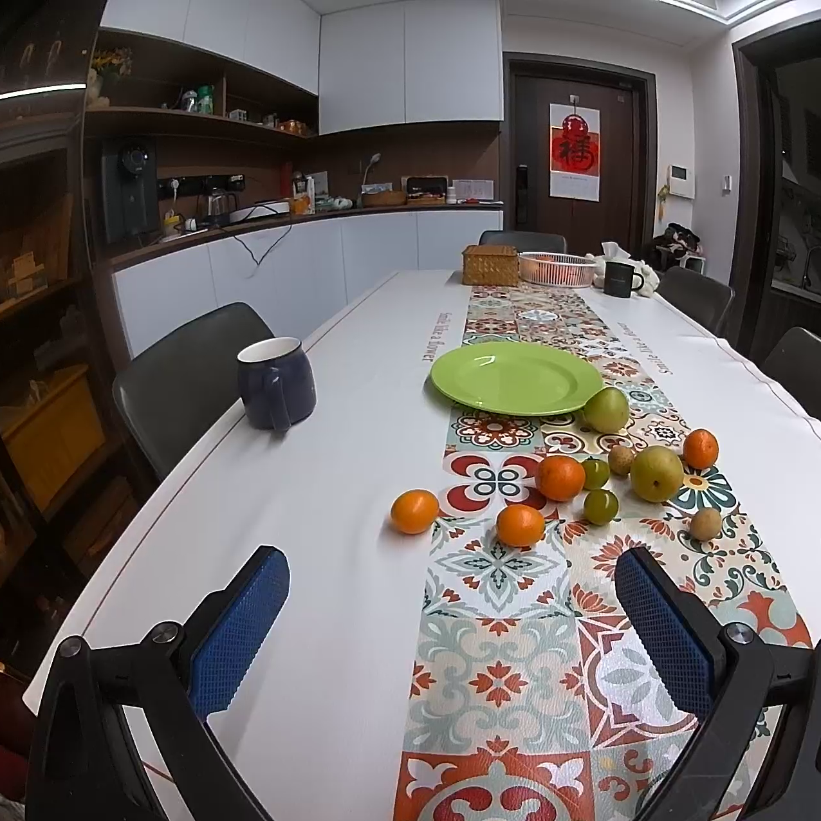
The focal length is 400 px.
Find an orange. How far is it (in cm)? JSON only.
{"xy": [561, 475], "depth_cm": 30.5}
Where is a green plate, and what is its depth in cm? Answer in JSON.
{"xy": [507, 379], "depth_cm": 51.5}
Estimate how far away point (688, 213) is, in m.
1.903
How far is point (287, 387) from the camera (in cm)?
40.4
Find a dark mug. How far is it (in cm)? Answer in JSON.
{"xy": [275, 376], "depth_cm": 37.8}
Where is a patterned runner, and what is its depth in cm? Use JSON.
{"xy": [544, 721], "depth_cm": 17.0}
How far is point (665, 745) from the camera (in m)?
0.144
